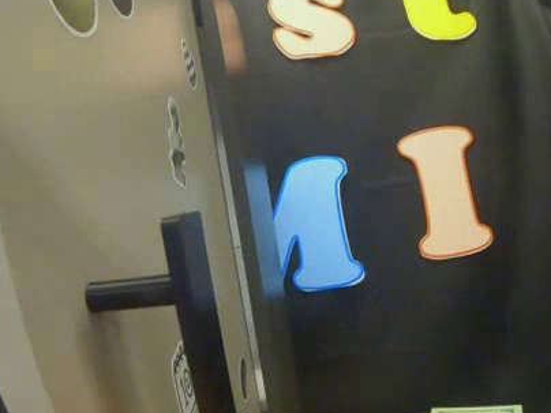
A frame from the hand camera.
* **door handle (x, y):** column 192, row 318
